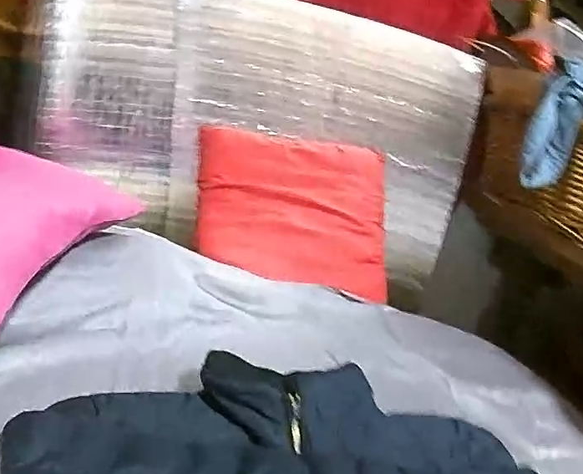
Prompt: Is the point at (537, 79) nearer to the camera than the point at (228, 81), or the other way round?
Response: The point at (537, 79)

Prompt: How far away does the point at (180, 19) sit from the point where this was shot?
Response: 1014 mm

Prompt: Report the point-to-point distance between the point at (180, 19) and the point at (228, 81).
Response: 169 mm

Prompt: Is the point at (431, 16) more distant from the camera than 700 mm? (yes/no)
Response: Yes

Prompt: How far is the point at (332, 23) from me, looking through this camera?
Response: 1062 mm

Prompt: Depth to the point at (70, 159), please.
Response: 1060 mm

Prompt: what is distance of the point at (235, 185) to the camera
Response: 1027 mm

